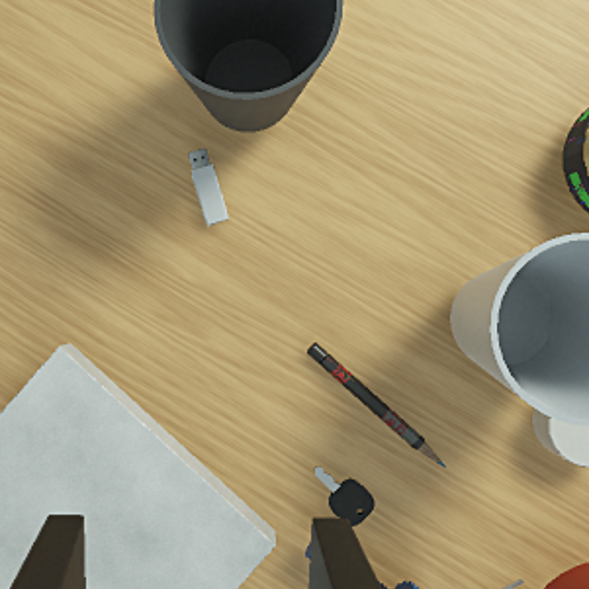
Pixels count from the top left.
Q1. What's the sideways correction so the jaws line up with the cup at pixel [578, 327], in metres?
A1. right: 0.215 m

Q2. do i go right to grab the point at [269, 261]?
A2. yes

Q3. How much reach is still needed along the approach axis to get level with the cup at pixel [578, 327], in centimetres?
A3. 26.0 cm

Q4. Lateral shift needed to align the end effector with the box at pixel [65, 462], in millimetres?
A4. left: 83 mm

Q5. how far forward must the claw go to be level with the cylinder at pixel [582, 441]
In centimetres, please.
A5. 25.2 cm

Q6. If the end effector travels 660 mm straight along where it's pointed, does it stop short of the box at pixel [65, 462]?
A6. no

